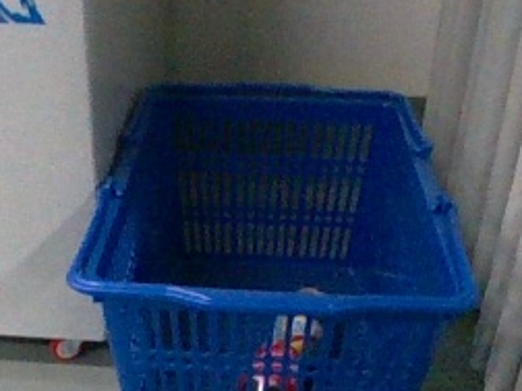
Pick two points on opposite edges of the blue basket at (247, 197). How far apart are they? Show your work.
Real size: about 33.5 cm
Edge pixels: (76, 264), (475, 292)
Size in the image = sqrt((475 - 76)^2 + (292 - 264)^2) = 400 px
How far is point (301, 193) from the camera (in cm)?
106.5
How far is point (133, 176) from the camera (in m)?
0.85
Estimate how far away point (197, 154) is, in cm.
104.5
